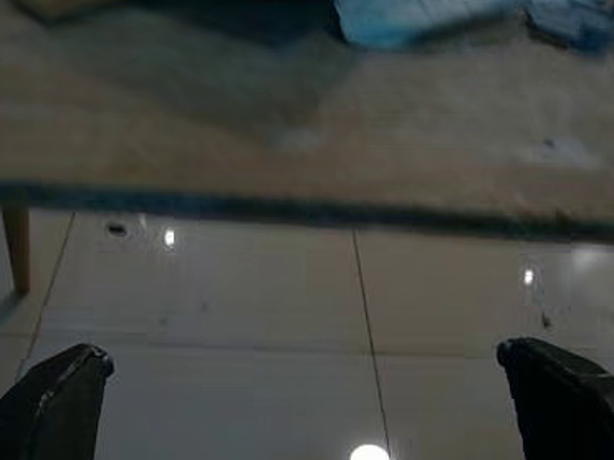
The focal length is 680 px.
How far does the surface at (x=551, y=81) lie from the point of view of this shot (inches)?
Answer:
11.9 in
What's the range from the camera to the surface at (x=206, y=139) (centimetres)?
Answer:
25.4 cm
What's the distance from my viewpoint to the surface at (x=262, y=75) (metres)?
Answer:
0.291 m
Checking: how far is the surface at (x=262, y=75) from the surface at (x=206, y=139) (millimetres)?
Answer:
53 mm
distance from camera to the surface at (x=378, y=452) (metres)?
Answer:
0.980 m
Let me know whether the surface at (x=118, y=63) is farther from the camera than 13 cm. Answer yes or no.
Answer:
Yes
